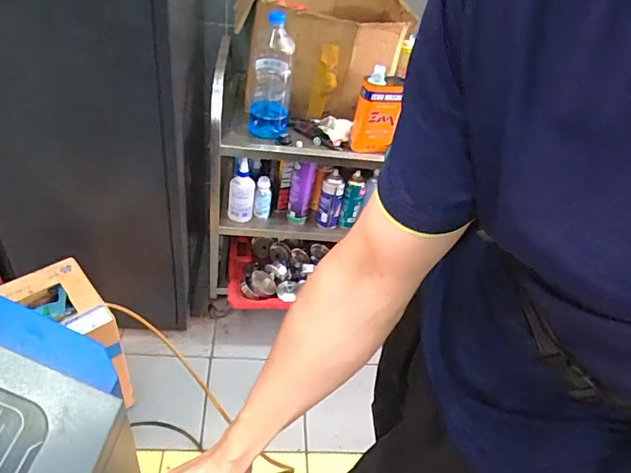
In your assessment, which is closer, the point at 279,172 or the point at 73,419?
the point at 73,419

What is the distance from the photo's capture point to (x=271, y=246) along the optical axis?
1649 millimetres

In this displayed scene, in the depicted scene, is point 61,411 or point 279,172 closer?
point 61,411

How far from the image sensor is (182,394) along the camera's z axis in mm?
1498

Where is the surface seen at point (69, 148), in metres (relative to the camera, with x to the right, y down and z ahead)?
(-0.667, -0.240, 1.233)

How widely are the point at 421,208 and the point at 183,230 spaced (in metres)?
1.438

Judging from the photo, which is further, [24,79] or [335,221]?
[335,221]

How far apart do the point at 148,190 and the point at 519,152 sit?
1.380m

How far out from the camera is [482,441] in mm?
559

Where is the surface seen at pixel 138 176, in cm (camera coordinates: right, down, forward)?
(-55.0, -18.7, 142.1)

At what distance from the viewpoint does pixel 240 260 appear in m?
1.650

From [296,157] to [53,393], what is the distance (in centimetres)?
86.8

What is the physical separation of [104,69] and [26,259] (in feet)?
2.243

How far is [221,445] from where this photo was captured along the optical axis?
1.649 ft

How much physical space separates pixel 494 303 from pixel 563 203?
0.262m

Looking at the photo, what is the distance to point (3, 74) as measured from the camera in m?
1.007

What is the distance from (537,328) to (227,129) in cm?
97.1

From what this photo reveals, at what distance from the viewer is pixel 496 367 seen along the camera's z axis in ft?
1.735

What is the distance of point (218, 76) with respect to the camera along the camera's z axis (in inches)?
46.77

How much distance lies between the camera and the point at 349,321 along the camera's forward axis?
450 millimetres

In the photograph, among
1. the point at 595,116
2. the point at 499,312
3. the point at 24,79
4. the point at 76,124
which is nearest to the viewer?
the point at 595,116

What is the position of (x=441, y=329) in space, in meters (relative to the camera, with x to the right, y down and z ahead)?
(0.152, 0.113, 0.575)

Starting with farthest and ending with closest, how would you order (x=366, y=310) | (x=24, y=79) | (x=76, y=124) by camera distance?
1. (x=76, y=124)
2. (x=24, y=79)
3. (x=366, y=310)
